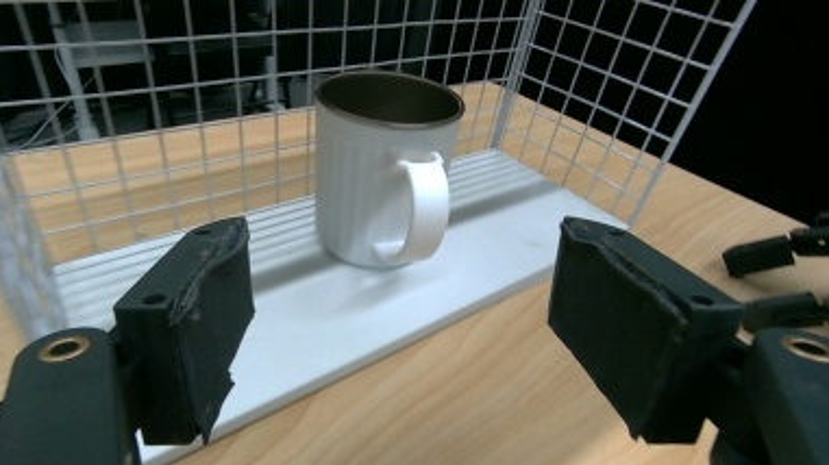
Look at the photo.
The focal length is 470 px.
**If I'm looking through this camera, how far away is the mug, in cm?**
~25.7 centimetres

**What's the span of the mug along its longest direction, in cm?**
~12.7 centimetres

